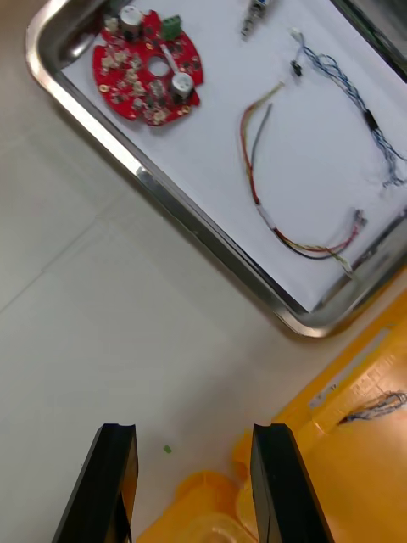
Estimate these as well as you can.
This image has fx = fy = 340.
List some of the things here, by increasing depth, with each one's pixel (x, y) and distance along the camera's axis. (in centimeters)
- red circuit board: [123, 77]; 27.5 cm
- silver metal tray: [59, 34]; 27.7 cm
- blue white twisted cable: [325, 64]; 29.4 cm
- white paper sheet: [318, 161]; 29.9 cm
- red yellow wire harness: [308, 251]; 30.2 cm
- orange plastic bin: [357, 469]; 31.2 cm

